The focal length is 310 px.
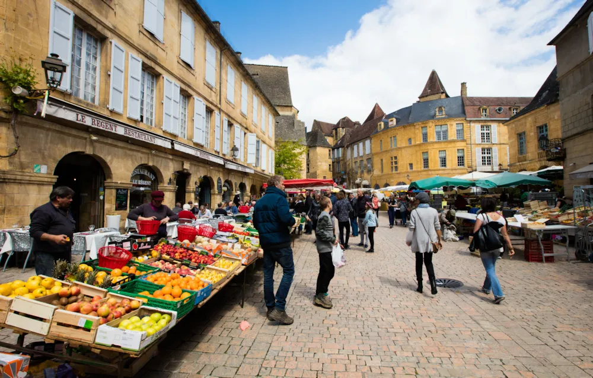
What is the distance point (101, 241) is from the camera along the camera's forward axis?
7074mm

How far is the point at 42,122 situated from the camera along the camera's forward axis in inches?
280

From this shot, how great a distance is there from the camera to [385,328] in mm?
4090

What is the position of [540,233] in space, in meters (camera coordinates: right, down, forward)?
(6.16, 1.13, 7.94)

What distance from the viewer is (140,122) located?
10.5 metres

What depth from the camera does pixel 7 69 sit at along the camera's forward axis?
6422 mm

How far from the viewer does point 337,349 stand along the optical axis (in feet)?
11.6

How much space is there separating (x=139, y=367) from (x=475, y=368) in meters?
3.21

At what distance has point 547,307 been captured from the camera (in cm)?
476

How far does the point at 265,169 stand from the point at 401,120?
88.0 ft

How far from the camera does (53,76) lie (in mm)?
6484

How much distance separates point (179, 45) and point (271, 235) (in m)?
11.7

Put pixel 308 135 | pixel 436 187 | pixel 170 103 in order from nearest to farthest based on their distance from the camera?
pixel 170 103 < pixel 436 187 < pixel 308 135

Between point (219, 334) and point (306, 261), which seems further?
point (306, 261)

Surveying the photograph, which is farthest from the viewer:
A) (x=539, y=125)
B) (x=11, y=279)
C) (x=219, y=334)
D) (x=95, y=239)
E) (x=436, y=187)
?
(x=539, y=125)

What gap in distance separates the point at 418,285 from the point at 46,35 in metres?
9.59

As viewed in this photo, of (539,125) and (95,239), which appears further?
(539,125)

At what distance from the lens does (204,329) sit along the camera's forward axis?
411 centimetres

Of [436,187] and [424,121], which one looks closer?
[436,187]

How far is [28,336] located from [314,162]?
5838 centimetres

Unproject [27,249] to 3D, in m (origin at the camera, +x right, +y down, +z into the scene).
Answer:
(-5.49, 1.23, 6.43)

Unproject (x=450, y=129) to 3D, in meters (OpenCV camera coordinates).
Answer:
(19.64, -7.58, 40.00)

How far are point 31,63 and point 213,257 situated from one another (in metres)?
6.12
